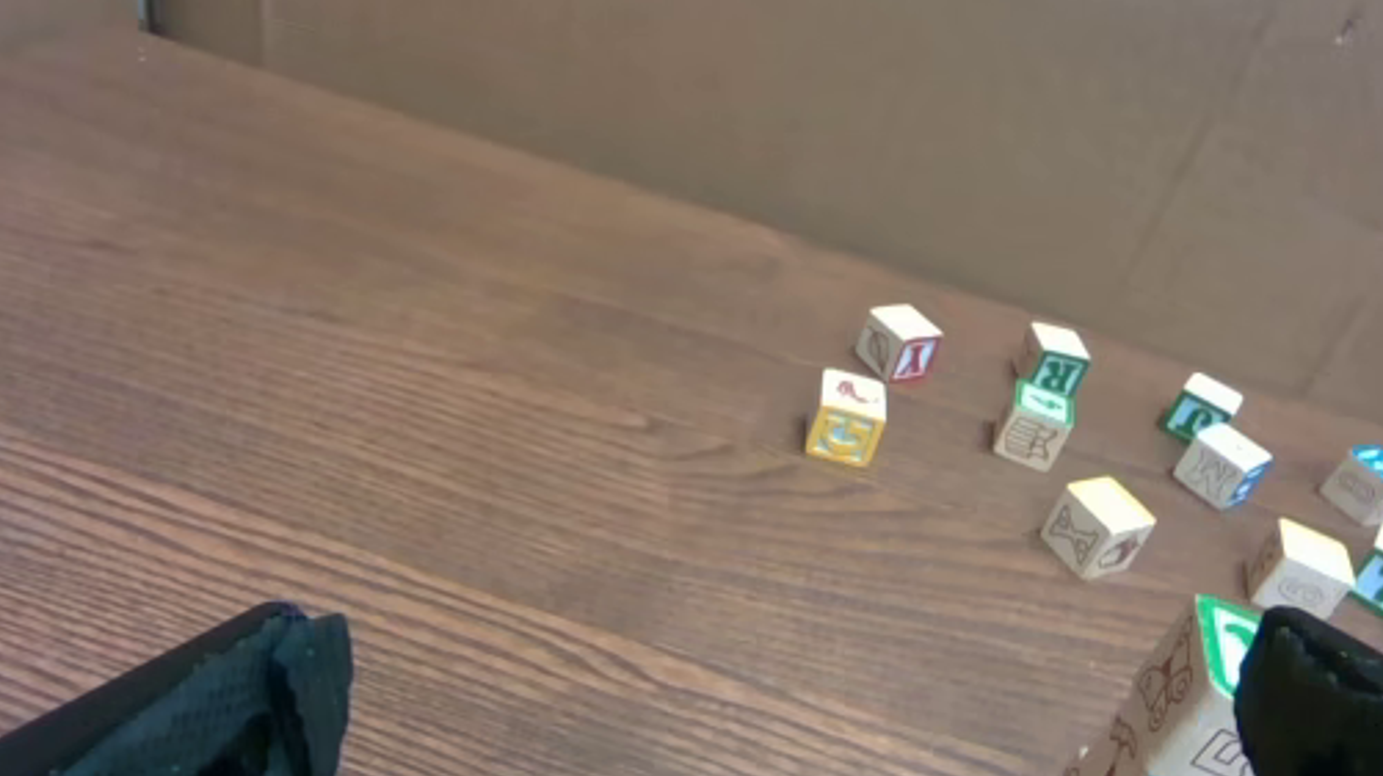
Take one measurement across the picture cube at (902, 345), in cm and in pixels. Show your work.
True span ~ 3.9 cm
Edges: (865, 329), (931, 358)
Span in the image = sqrt((931 - 865)**2 + (358 - 329)**2) = 72 px
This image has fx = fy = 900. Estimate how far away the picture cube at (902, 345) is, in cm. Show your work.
Distance from the camera = focal length * true span / span in the image = 900 * 3.9 / 72 = 48.8 cm
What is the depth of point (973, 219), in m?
0.609
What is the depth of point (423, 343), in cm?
41.0
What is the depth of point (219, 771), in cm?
7.5
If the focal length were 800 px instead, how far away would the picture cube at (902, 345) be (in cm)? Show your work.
Distance from the camera = focal length * true span / span in the image = 800 * 3.9 / 72 = 43.3 cm
